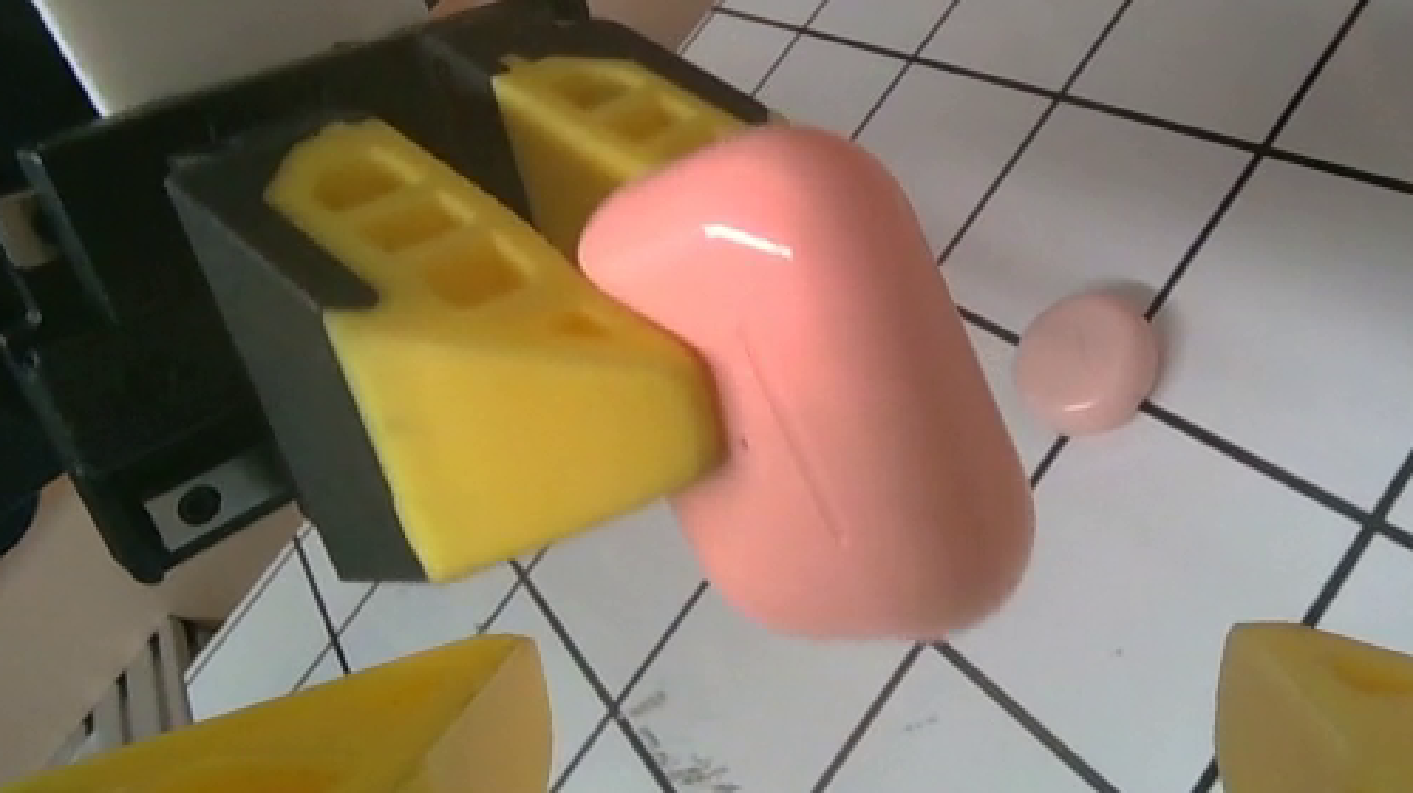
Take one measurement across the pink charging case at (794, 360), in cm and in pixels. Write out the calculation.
Physical span ≈ 5.6 cm
Opposite edges: (705, 151), (911, 636)
Span in pixels = √((911 - 705)² + (636 - 151)²) = 527 px
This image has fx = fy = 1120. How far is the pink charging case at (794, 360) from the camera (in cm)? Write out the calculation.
Distance from the camera = focal length × physical span / span in pixels = 1120 × 5.6 / 527 = 11.9 cm
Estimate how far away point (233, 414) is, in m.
0.158
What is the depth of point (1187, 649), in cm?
31.0
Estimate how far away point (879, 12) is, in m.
0.582
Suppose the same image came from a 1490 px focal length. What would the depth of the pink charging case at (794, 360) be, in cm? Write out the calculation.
Distance from the camera = focal length × physical span / span in pixels = 1490 × 5.6 / 527 = 15.8 cm
